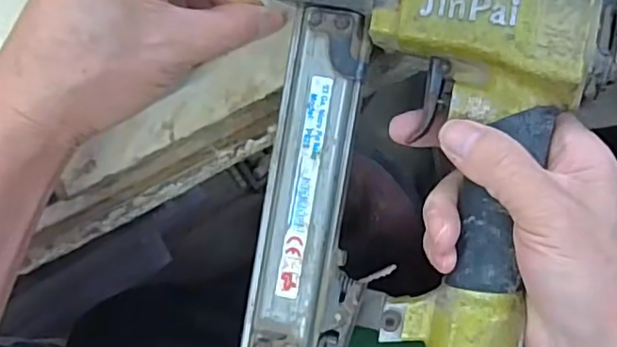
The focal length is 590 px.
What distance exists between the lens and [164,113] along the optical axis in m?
0.306

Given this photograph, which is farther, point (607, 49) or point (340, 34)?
point (340, 34)

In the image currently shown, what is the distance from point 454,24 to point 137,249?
0.684m

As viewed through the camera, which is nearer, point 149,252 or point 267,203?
point 267,203

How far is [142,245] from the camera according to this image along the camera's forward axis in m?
0.840

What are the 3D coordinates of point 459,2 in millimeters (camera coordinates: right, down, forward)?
(62, -70, 234)

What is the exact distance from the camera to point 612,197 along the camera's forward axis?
0.725ft

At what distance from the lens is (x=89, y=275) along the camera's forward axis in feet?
2.733

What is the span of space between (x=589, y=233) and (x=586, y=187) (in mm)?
21

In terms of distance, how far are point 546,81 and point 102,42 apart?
0.176m

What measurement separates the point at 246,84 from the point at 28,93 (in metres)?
0.094

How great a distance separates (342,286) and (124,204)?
137 mm

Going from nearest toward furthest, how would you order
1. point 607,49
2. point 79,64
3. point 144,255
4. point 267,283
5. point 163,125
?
point 607,49 → point 79,64 → point 267,283 → point 163,125 → point 144,255

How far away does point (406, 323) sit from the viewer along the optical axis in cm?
25.4

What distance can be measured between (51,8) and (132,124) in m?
0.075

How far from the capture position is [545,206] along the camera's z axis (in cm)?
21.3

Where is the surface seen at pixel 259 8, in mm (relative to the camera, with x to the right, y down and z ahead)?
(-21, -77, 284)

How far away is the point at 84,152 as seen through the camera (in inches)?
12.03

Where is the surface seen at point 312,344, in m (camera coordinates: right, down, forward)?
(0.003, 0.078, 0.273)

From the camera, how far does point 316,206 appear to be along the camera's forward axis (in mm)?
268

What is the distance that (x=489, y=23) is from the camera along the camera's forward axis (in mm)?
230

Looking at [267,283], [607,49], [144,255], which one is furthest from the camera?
[144,255]

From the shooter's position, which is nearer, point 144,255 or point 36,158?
point 36,158
